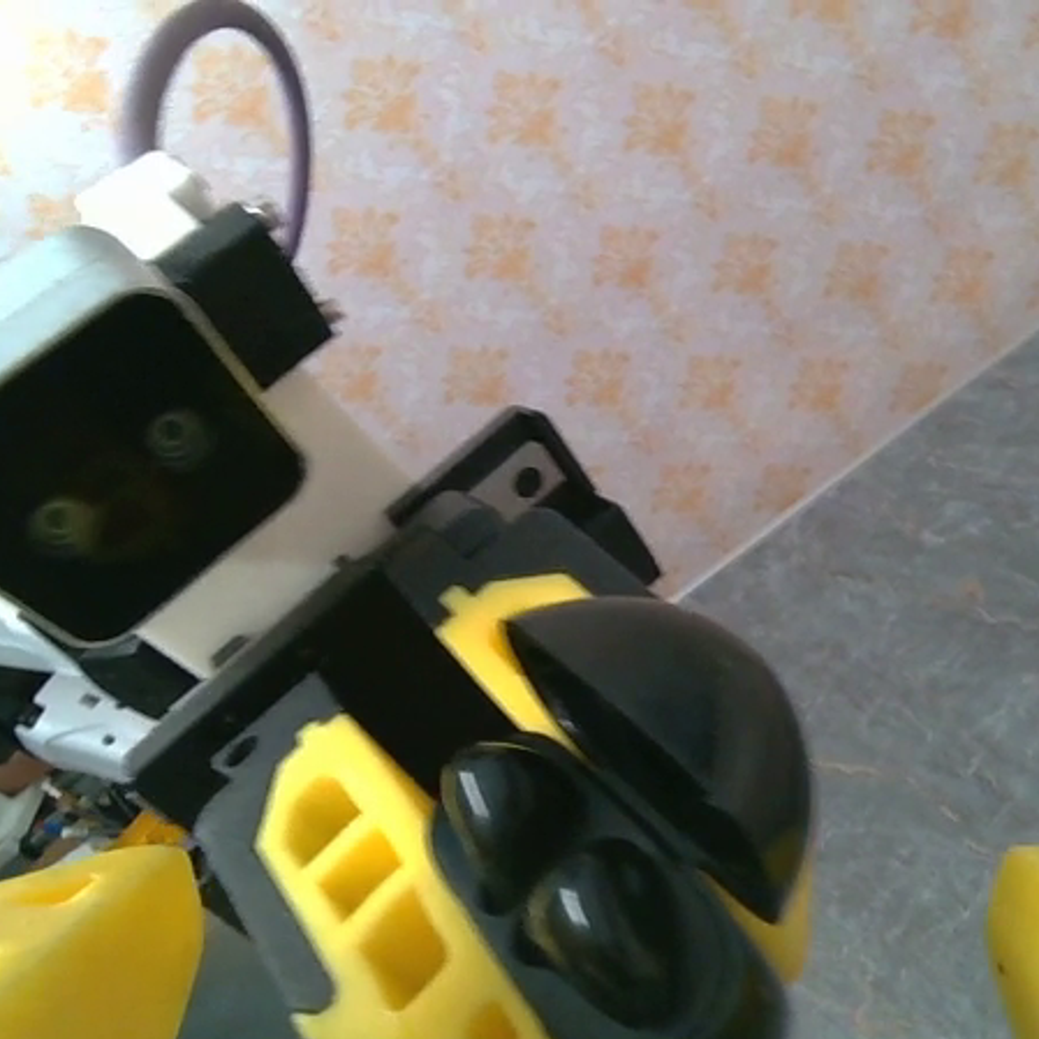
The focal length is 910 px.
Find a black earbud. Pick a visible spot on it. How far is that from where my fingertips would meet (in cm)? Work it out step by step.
Where the fingertips would meet: at (593, 888), depth ~ 9.3 cm
Black earbud: at (605, 919), depth ~ 8.1 cm
Forward = object depth - fingertip depth = 8.1 - 9.3 = -1.2 cm
Right of the fingertips ~ 0.1 cm
Down from the fingertips ~ -0.2 cm
Straight-line distance = sqrt(forward**2 + right**2 + down**2) = sqrt((-1.2)**2 + 0.1**2 + (-0.2)**2) = 1.2 cm
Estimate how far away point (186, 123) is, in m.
0.571
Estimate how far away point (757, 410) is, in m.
0.752
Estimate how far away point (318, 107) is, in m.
0.586
